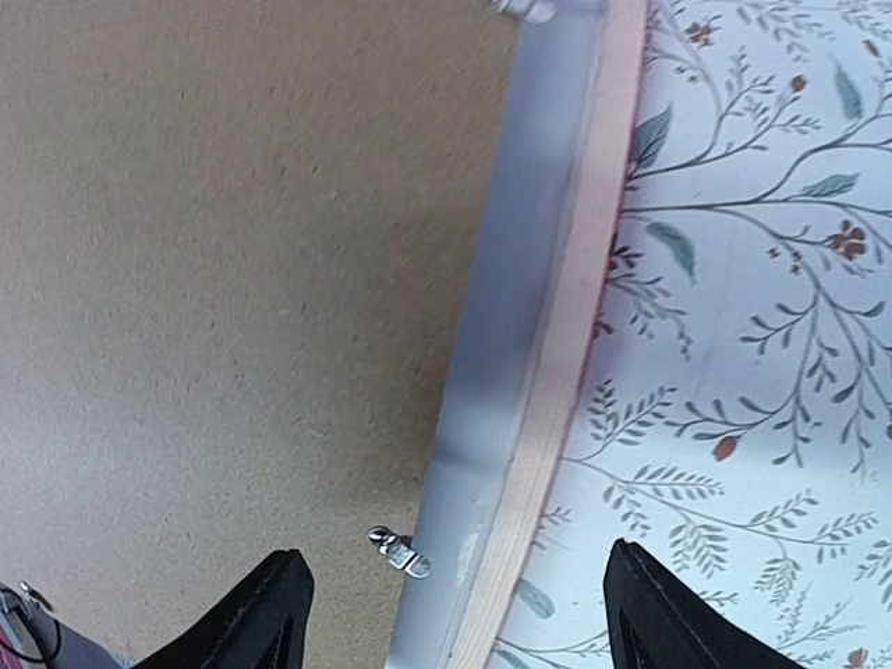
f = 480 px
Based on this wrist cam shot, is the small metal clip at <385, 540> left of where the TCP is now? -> yes
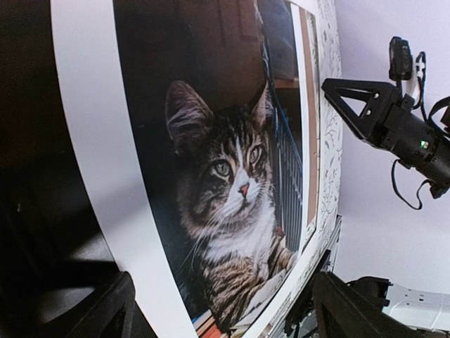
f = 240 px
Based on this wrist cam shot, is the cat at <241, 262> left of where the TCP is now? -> no
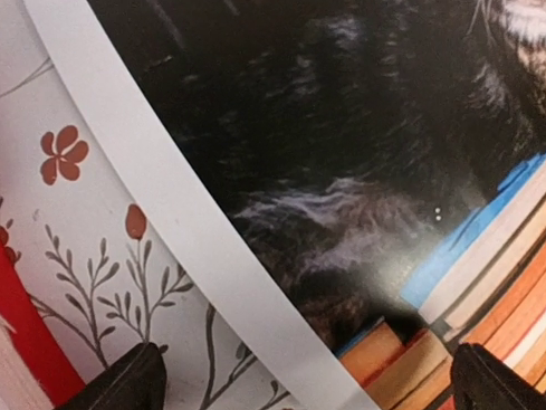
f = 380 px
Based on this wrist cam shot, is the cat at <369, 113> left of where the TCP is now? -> no
